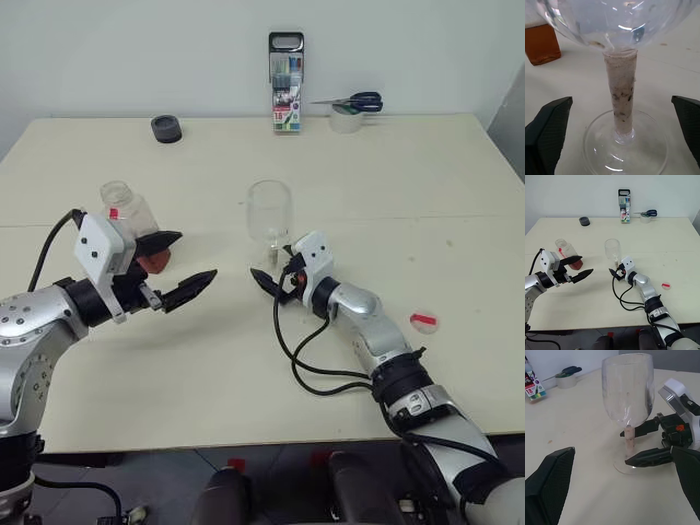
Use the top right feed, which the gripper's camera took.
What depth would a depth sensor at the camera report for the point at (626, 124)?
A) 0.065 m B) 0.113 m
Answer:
B)
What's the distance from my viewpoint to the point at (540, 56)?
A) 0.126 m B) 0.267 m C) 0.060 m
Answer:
B)
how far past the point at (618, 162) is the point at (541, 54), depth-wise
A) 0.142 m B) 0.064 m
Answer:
A)
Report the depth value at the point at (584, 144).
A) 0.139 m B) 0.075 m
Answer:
A)
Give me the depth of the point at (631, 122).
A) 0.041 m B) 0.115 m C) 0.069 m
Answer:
B)
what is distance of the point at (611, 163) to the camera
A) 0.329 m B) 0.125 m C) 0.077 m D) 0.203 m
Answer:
B)
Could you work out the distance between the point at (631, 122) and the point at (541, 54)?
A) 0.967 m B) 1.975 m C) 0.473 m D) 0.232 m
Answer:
D)
